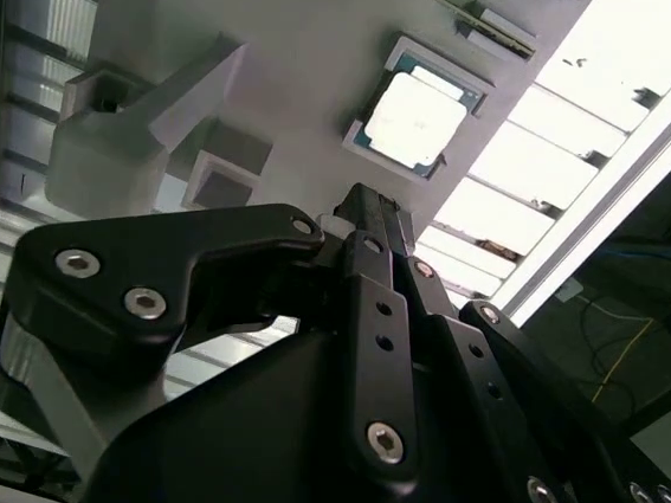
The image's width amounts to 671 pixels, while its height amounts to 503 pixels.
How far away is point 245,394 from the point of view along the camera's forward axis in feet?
0.230

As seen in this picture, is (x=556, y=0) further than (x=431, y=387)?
Yes

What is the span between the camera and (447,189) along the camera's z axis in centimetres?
28.2

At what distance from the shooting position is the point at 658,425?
1.627 m

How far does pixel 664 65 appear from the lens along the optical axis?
24.0cm

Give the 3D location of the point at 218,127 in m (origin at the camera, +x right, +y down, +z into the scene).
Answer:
(-0.066, -0.070, 0.262)

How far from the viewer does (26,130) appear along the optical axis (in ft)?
0.925

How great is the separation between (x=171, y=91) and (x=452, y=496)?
156 mm

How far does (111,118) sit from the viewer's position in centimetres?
13.6

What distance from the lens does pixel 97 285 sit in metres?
0.069

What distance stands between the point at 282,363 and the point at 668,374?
185.4cm

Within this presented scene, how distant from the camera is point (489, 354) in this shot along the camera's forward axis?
0.095 meters

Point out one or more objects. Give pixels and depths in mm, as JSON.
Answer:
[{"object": "cpu", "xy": [420, 121], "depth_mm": 243}]

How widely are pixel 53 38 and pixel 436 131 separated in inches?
8.42

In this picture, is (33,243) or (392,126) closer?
(33,243)

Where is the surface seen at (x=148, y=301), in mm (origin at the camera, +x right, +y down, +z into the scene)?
(-28, 8, 71)

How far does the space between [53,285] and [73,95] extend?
197mm

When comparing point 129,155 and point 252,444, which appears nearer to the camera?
point 252,444
